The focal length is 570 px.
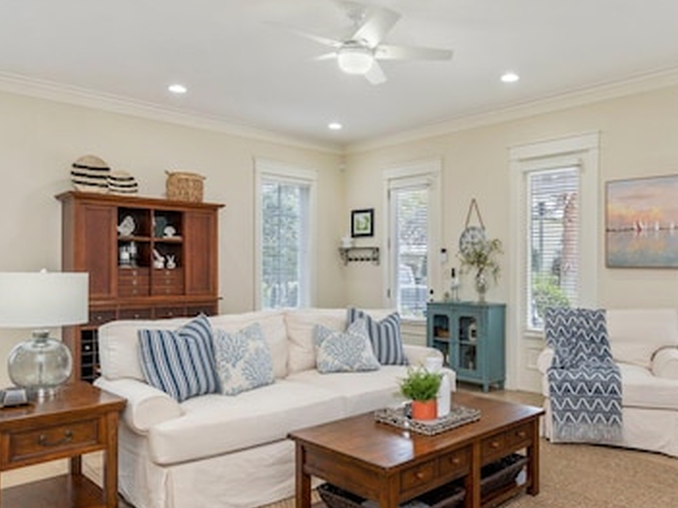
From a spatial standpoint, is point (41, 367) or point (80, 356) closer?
point (41, 367)

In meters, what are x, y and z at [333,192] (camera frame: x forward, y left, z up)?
(7.44, 0.03, 0.78)

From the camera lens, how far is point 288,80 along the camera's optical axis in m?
5.04

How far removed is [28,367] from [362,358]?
199cm

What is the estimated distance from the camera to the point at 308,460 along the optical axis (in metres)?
2.72

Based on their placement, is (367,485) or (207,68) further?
(207,68)

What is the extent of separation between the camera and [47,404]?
9.49ft

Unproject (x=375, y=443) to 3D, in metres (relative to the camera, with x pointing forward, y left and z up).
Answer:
(2.58, -0.18, -0.87)

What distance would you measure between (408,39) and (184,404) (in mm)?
2793

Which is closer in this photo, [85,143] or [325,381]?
[325,381]

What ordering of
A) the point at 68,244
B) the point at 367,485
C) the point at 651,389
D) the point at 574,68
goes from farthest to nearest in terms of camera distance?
the point at 68,244 > the point at 574,68 > the point at 651,389 > the point at 367,485

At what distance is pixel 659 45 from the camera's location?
3872 mm

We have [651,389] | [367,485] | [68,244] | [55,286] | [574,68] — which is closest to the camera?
[367,485]

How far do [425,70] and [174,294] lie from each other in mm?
3116

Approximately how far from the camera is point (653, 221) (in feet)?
14.5

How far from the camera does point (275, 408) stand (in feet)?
10.5

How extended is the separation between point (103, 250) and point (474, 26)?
3.60 metres

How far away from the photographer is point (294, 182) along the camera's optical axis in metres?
7.11

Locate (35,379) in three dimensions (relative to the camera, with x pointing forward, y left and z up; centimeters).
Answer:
(298, 143, -61)

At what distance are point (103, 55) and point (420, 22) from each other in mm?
2448

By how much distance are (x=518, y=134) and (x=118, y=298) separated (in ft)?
13.1

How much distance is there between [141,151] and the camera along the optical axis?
600 cm

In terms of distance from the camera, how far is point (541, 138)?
528 centimetres
